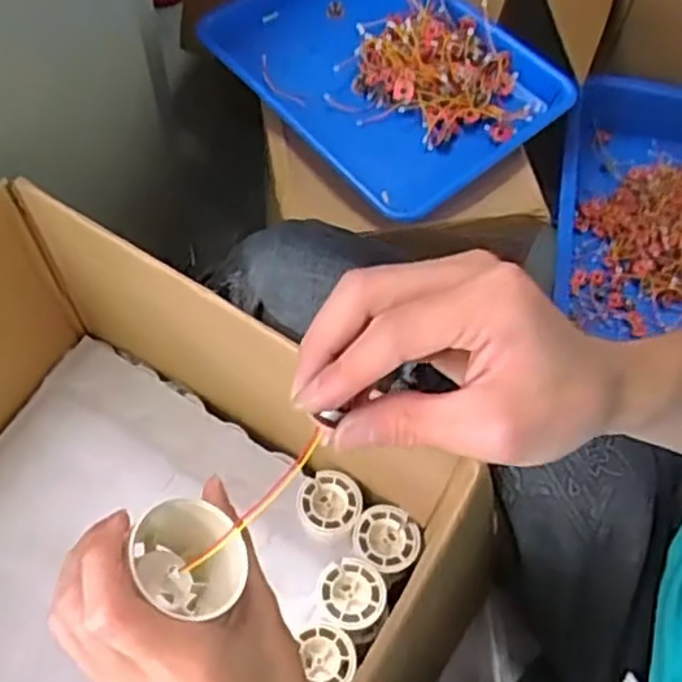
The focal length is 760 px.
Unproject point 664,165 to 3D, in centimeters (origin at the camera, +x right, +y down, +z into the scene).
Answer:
(45.8, -25.1, 113.3)

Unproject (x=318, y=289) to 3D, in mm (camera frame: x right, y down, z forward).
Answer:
(-17, -35, 510)

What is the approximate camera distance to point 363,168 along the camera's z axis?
0.729 metres

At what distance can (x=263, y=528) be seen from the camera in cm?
69.4

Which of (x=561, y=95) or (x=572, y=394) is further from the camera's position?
(x=561, y=95)

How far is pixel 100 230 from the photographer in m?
0.556

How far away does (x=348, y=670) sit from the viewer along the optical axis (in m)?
0.585

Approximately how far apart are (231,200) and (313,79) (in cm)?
36.4

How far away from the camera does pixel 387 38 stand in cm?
76.3

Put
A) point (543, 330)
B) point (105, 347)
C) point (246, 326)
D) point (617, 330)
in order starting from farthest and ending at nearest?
point (617, 330) > point (105, 347) > point (246, 326) > point (543, 330)

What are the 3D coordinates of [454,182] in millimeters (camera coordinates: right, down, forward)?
(103, -150, 731)

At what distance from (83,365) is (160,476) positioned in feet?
0.487

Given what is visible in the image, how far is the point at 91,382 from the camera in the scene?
73.3cm

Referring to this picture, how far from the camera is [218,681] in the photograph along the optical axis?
285 millimetres

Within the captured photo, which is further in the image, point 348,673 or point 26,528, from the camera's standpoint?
point 26,528

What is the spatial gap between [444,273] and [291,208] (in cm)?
45.0

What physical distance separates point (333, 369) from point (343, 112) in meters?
0.554

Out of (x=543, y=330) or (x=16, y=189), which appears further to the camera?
(x=16, y=189)

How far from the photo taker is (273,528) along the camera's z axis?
691 millimetres

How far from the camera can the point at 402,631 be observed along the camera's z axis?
446 mm

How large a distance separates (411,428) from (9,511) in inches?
20.19

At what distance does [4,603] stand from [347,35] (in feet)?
2.224

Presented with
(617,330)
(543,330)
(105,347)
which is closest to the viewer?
(543,330)
